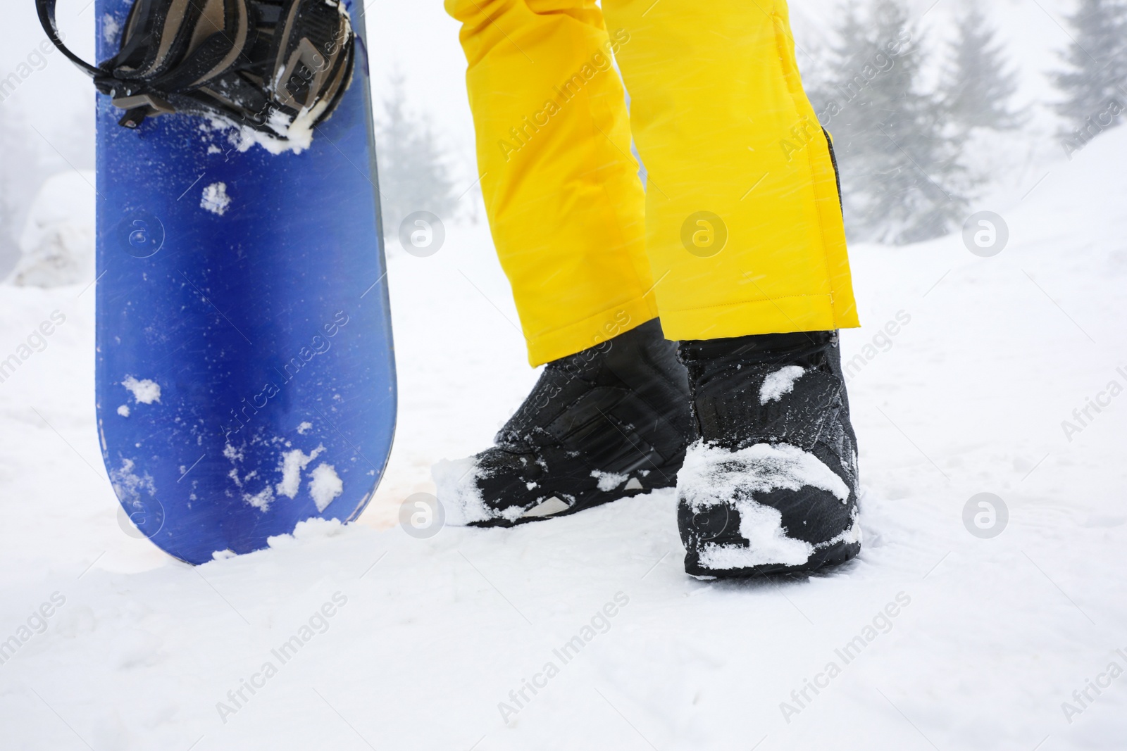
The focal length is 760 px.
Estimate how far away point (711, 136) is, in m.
0.434
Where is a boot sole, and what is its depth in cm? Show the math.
Pixel: (591, 497)
Edge pixels: (467, 525), (676, 473)
Apparent size = √((676 − 467)² + (525 − 473)²) = 215 px
Physical size ≈ 17.1 cm
Distance = focal length × physical size / apparent size = 760 × 17.1 / 215 = 60.4 cm
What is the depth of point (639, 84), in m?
0.455
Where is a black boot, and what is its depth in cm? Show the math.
Pixel: (580, 437)
Edge pixels: (446, 518), (683, 371)
Apparent size = √((683 − 446)² + (518 − 371)²) = 279 px
Physical size ≈ 21.8 cm
Distance = focal length × physical size / apparent size = 760 × 21.8 / 279 = 59.4 cm
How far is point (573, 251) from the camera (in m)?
0.577
